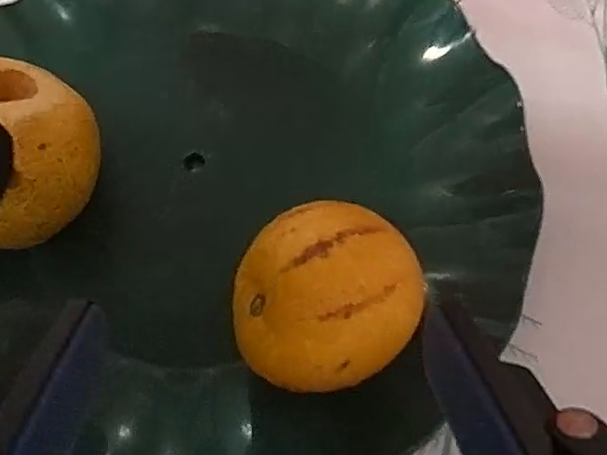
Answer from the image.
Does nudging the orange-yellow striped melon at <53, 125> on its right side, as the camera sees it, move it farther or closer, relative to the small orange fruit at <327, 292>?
farther

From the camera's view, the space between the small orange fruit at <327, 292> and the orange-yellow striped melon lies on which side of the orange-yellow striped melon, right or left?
right

